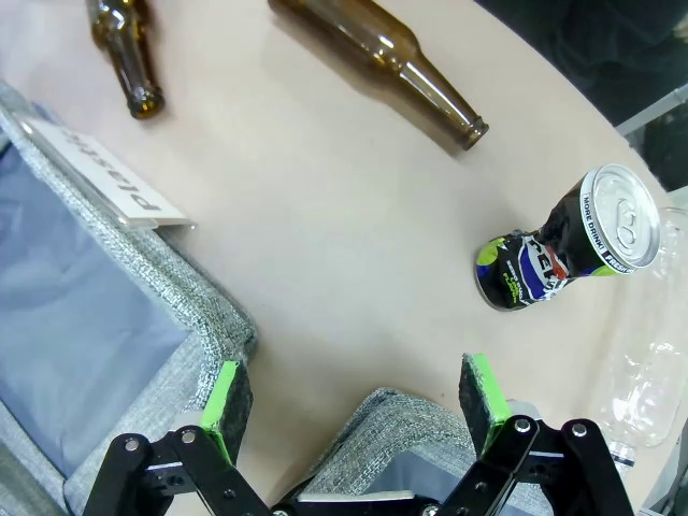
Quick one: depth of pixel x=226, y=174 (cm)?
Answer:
25.7
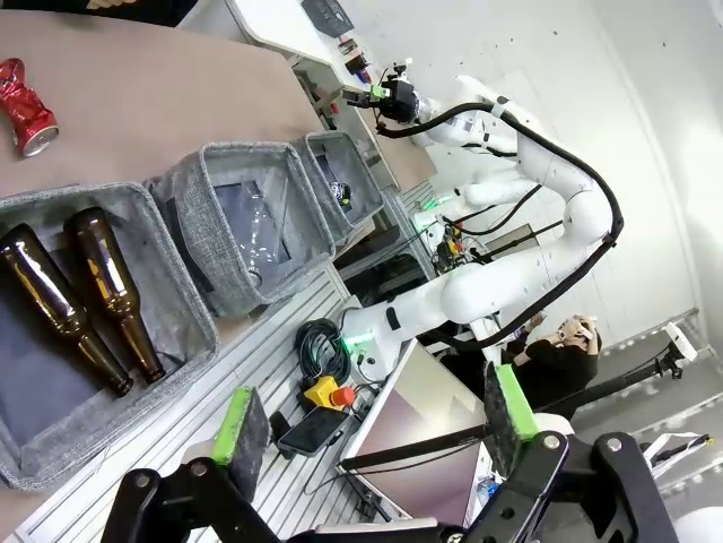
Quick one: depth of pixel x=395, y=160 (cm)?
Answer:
212.4
